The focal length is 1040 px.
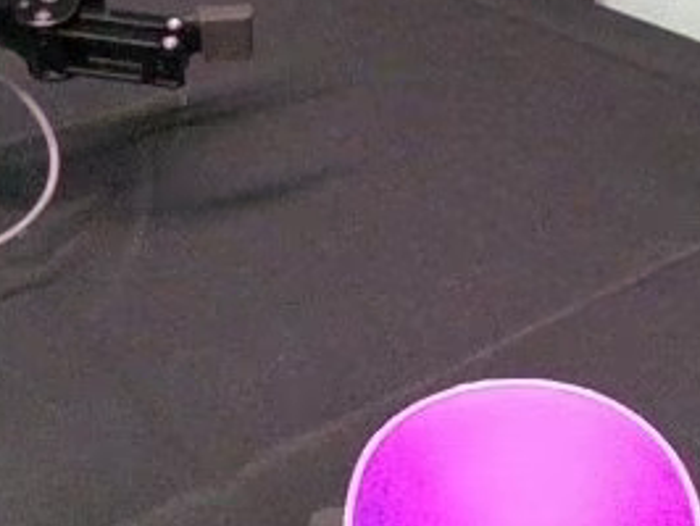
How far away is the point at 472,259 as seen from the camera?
1.268 feet

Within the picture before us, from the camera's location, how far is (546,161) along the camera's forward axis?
0.445 m

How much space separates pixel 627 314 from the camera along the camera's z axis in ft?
1.136

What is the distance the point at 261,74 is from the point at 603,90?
0.602 feet

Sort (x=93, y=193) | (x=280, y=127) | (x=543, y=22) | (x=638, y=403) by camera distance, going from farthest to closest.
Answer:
(x=543, y=22) > (x=280, y=127) > (x=93, y=193) > (x=638, y=403)

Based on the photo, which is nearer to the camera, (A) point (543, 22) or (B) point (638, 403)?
(B) point (638, 403)

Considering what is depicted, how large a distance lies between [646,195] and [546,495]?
26.5 centimetres

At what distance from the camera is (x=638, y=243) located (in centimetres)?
38.2

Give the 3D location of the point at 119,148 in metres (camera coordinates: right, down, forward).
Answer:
(-0.108, -0.055, 0.500)

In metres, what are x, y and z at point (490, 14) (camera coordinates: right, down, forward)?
(0.084, -0.148, 0.605)

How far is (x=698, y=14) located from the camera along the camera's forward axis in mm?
914

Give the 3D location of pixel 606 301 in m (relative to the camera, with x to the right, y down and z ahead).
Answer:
(0.089, 0.013, 0.354)

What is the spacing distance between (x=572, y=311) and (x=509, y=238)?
52 mm

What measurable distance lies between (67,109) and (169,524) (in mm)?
312

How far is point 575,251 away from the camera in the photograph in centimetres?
38.4

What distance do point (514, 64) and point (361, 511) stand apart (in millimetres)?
416

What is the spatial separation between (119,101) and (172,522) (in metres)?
0.311

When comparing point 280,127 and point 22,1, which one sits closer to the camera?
point 22,1

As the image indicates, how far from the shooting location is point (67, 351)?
0.367 metres

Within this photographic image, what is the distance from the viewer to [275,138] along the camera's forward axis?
495 mm

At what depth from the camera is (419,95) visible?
51.7cm

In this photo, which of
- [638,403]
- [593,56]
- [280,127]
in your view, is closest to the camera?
[638,403]

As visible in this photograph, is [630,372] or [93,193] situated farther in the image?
[93,193]
